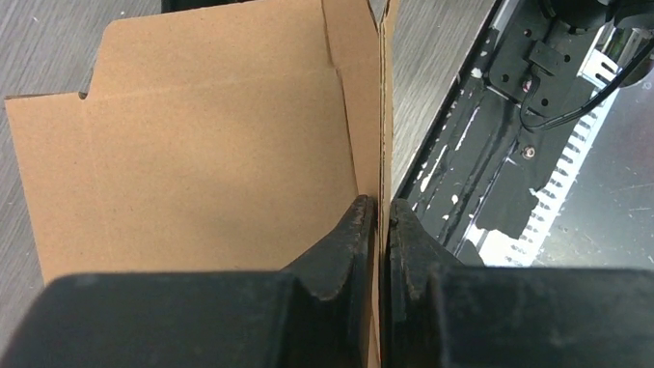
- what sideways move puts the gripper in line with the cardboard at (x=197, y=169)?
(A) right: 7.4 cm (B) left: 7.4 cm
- B
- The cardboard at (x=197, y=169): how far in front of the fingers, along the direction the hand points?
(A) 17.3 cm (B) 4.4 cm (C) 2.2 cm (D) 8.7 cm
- C
